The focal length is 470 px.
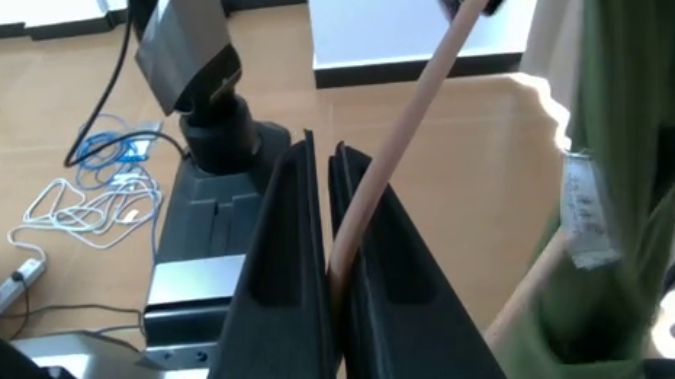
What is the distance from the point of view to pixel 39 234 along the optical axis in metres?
1.504

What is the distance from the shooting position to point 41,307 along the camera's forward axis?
4.295 feet

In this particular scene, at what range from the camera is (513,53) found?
1.874 m

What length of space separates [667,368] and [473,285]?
16.31 inches

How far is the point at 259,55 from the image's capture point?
2217 millimetres

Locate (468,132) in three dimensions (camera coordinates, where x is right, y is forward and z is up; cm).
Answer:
(44.7, 167.1, 19.7)

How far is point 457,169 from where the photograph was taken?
1564 mm

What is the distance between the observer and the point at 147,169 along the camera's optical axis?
65.35 inches

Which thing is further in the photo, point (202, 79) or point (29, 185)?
point (29, 185)

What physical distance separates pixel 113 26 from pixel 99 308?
1.836 metres

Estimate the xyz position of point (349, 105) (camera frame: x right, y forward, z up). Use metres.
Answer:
(0.042, 1.854, 0.332)

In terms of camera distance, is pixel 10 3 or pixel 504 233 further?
pixel 10 3

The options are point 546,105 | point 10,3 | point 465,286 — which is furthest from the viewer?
point 10,3

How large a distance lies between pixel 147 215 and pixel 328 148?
2.176 ft

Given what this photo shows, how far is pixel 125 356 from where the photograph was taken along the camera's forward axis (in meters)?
0.409

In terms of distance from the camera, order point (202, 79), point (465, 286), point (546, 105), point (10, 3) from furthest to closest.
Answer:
point (10, 3) → point (546, 105) → point (465, 286) → point (202, 79)

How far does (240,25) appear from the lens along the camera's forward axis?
2.455 meters

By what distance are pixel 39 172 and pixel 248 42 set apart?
1.147 meters

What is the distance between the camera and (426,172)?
1.574 m

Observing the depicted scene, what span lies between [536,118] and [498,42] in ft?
1.298

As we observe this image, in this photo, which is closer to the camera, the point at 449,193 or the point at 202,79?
the point at 202,79

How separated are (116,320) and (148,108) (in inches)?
38.80

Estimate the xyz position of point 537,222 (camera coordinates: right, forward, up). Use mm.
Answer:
(554, 1366, -92)
